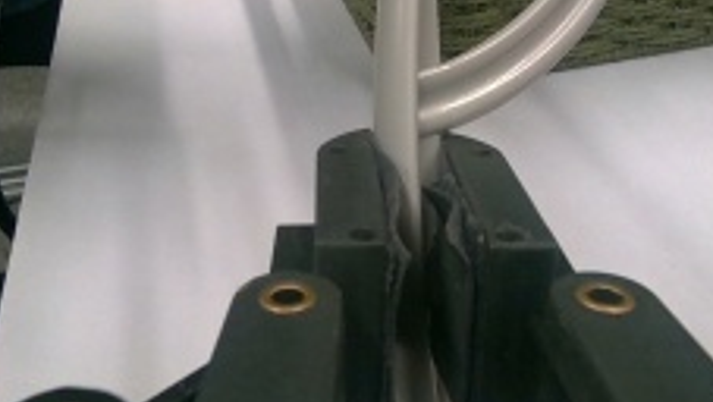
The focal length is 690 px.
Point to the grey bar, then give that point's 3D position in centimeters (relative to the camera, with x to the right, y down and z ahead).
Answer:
(397, 7), at (0.5, -2.5, 8.6)

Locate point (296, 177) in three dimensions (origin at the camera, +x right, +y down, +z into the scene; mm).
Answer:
(-25, -10, 283)

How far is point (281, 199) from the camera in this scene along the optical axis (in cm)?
27.4

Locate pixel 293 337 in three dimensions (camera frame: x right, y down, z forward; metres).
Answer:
(-0.006, 0.012, 0.062)

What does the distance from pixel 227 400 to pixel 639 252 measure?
22.1cm

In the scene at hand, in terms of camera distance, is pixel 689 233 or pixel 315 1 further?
pixel 315 1

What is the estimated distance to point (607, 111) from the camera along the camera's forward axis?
0.310 meters

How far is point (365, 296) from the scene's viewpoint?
7.2 cm

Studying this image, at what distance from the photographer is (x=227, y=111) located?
31.8cm

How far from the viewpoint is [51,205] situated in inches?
10.82

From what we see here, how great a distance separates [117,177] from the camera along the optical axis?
0.286 meters

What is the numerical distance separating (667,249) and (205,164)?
7.23 inches

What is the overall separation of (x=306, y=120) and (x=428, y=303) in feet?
0.758

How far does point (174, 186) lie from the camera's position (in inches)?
11.07

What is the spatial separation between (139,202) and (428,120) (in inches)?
8.29

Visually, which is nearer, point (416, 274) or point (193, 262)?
point (416, 274)

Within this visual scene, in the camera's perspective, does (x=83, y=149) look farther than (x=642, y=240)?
Yes

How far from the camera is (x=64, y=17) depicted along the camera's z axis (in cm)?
39.0
